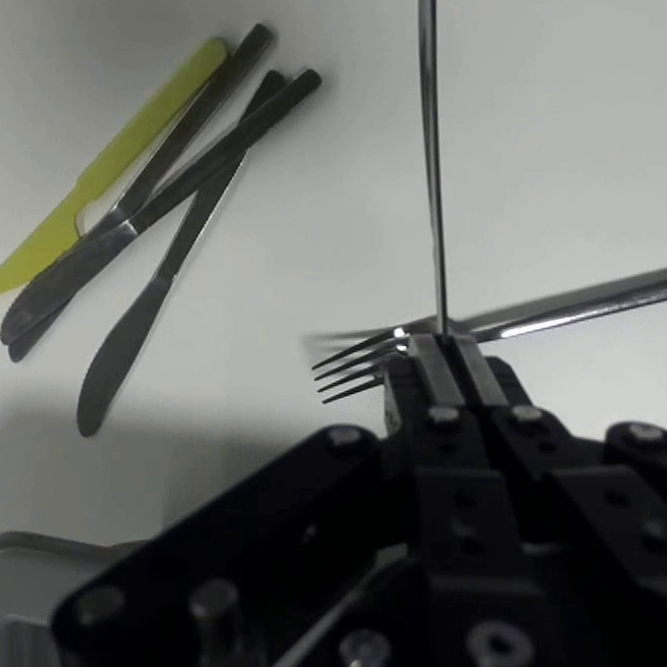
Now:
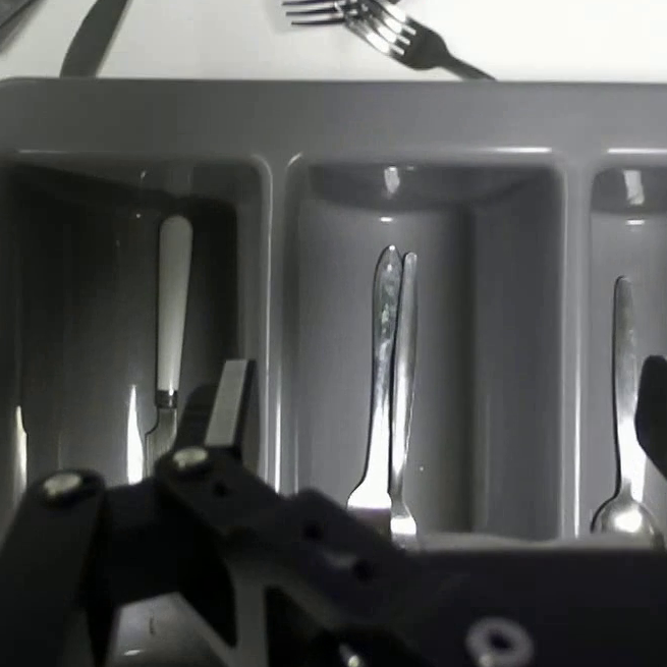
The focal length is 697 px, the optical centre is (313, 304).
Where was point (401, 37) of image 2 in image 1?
hidden
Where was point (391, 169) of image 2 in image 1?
out of view
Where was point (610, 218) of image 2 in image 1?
hidden
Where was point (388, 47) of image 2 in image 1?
hidden
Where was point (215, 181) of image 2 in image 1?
hidden
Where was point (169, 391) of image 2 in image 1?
out of view
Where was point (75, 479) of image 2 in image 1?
on the gripper
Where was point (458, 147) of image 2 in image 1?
out of view
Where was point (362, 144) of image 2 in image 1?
out of view
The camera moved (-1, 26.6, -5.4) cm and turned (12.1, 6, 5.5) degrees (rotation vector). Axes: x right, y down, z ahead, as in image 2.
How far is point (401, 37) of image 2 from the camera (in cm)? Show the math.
Same point in image 1: hidden, so can't triangulate
Estimated depth ≈ 38.7 cm
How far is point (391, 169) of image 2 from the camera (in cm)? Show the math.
Same point in image 1: out of view, so can't triangulate
Estimated depth ≈ 30.0 cm
